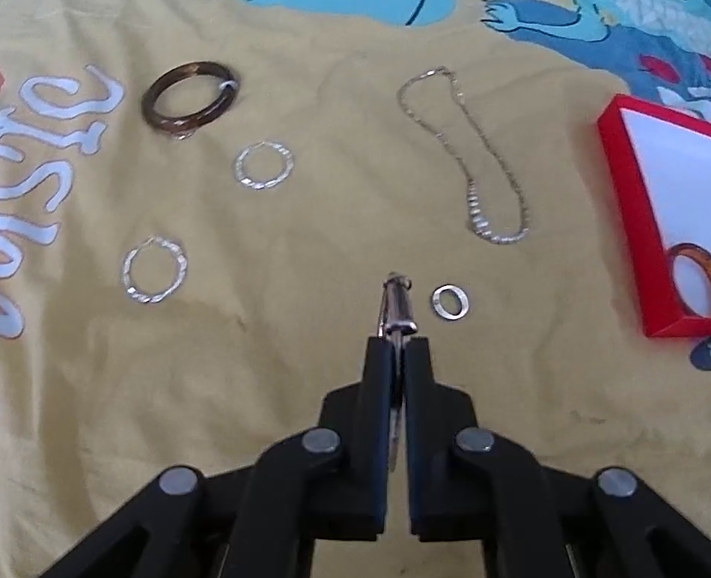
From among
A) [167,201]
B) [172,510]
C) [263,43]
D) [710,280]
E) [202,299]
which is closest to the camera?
[172,510]

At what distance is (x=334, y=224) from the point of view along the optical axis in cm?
28.3

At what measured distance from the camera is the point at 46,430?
0.194 meters

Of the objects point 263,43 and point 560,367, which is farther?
point 263,43

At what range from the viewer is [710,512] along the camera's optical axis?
0.206 meters

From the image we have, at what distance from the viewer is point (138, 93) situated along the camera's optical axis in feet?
1.019

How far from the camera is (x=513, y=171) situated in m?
0.319

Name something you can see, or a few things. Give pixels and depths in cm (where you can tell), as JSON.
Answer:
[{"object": "red box", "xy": [619, 145], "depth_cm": 31.2}, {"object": "thin metal bangle", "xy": [396, 306]}, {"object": "silver chain necklace", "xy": [473, 160]}, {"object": "orange bangle", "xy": [701, 280]}, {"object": "small silver ring", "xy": [450, 302]}, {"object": "yellow dinosaur bedspread", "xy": [293, 40], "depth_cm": 35.4}]

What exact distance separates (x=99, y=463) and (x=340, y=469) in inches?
7.05

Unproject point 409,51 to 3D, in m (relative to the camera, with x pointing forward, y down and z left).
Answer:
(0.366, -0.209, -0.045)

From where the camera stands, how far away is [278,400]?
0.227 m

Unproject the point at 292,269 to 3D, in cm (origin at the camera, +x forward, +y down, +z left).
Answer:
(26.7, -1.1, 3.7)

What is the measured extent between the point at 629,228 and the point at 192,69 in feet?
1.204

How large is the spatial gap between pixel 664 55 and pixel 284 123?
1.669 feet

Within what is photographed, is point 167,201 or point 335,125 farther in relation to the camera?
point 335,125

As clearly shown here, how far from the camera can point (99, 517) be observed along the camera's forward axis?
0.181m

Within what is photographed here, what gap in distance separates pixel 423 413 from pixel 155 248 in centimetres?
21.8

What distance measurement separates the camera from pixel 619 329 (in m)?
0.267
